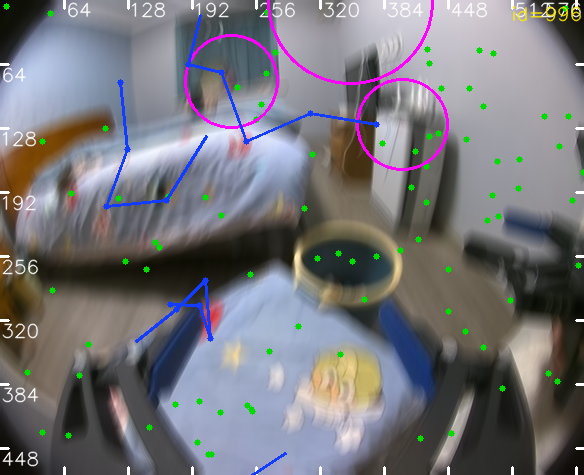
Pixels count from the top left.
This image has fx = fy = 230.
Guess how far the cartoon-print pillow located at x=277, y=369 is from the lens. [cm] 33.6 centimetres
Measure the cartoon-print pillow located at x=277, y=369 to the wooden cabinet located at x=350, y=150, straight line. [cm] 146.1 centimetres
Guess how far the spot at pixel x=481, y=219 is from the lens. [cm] 70.6 centimetres
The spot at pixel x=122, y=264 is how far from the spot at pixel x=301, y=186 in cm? 102.2 centimetres
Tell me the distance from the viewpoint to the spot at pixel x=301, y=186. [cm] 57.2 centimetres
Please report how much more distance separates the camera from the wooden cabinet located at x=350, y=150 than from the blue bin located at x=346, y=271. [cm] 76.7 centimetres
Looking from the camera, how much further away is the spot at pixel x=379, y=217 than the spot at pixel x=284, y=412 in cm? 93.8 centimetres
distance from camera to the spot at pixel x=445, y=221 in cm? 98.0 centimetres
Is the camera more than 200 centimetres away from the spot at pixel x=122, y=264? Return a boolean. false
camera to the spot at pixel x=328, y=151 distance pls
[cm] 258.1 centimetres
